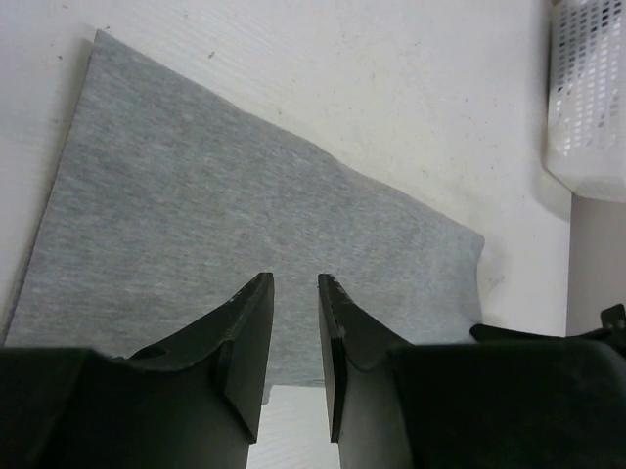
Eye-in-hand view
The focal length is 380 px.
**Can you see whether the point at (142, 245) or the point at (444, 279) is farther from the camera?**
point at (444, 279)

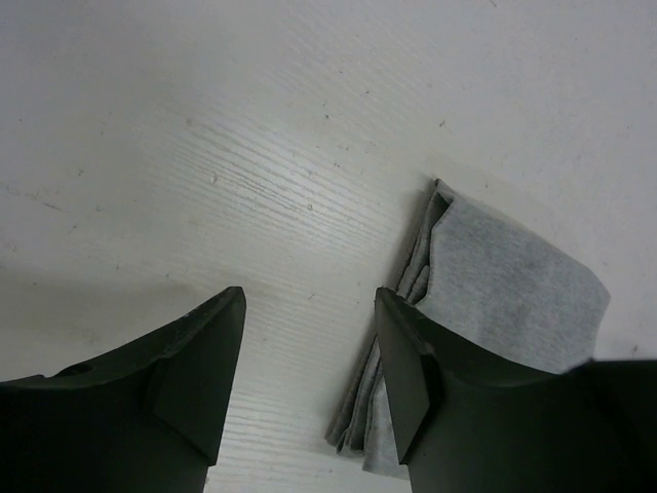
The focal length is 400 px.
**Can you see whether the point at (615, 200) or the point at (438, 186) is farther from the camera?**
point at (615, 200)

